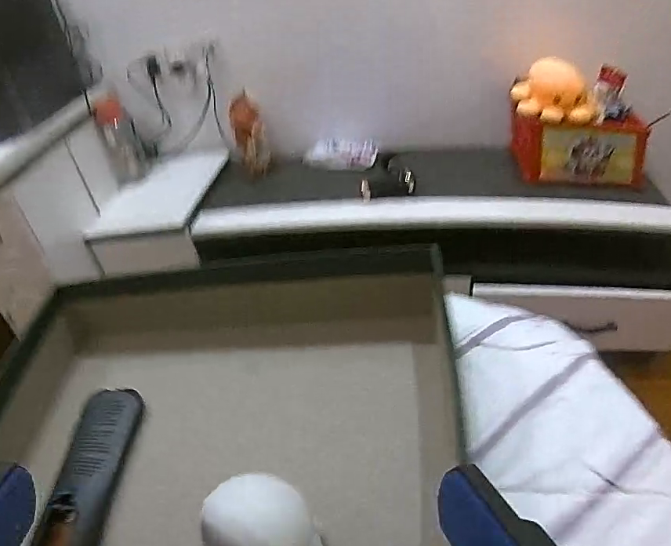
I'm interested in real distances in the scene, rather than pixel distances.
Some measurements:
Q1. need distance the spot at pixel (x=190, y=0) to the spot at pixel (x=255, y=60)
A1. about 242mm

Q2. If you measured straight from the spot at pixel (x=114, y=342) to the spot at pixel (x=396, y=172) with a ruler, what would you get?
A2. about 891mm

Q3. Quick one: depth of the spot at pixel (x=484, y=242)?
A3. about 1019mm

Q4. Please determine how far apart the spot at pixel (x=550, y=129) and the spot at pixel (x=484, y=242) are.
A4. about 310mm

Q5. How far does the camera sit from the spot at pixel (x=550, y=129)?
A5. about 990mm

